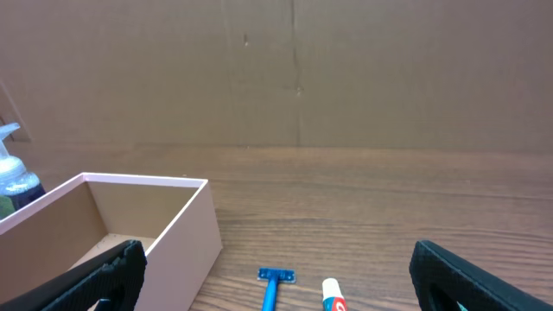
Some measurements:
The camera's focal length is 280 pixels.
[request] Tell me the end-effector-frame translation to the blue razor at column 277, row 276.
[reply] 0.1in right, then 7.1in down, then 6.1in forward
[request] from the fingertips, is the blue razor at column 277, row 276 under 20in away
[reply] Yes
